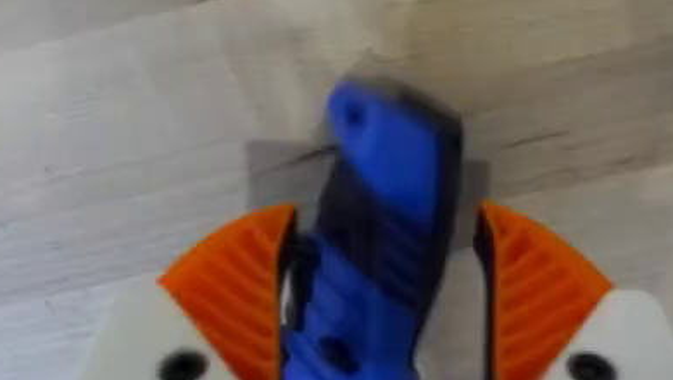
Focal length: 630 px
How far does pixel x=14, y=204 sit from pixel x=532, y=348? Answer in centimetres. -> 20.7 cm.
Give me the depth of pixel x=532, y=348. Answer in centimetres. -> 11.7 cm.
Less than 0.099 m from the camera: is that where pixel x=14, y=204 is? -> No.
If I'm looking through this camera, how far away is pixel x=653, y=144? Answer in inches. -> 9.0 in.
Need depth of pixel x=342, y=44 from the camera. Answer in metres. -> 0.219 m.
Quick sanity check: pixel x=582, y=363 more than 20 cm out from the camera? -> No.
